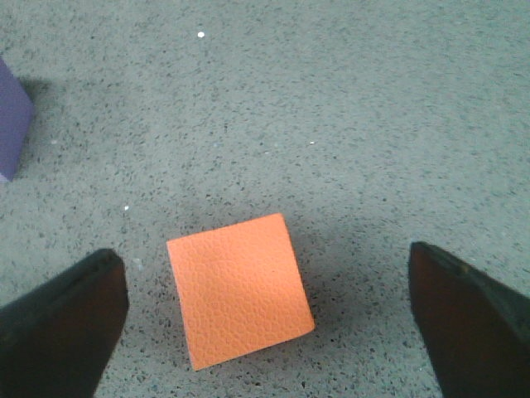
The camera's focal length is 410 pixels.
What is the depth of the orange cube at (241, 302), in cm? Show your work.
Physical span ≈ 5.8 cm
Edge pixels: (222, 228), (254, 350)
Apparent span = √((254 − 222)² + (350 − 228)²) = 126 px
Depth = focal length × physical span ÷ apparent span = 410 × 5.8 ÷ 126 = 18.9 cm
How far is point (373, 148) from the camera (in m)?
0.305
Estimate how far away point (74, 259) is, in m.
0.248
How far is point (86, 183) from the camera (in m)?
0.268
